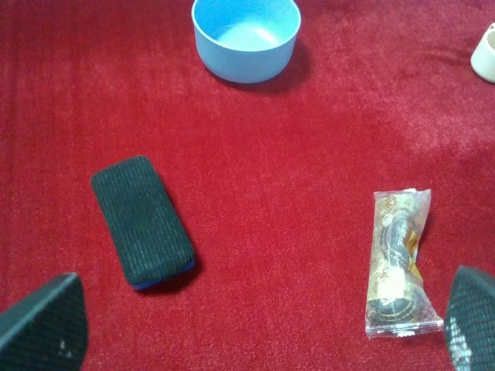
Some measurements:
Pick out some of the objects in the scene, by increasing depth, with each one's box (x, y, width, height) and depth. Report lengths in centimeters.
- clear plastic snack packet: [365, 189, 78, 149]; 35.9 cm
- light blue bowl: [192, 0, 109, 83]; 54.7 cm

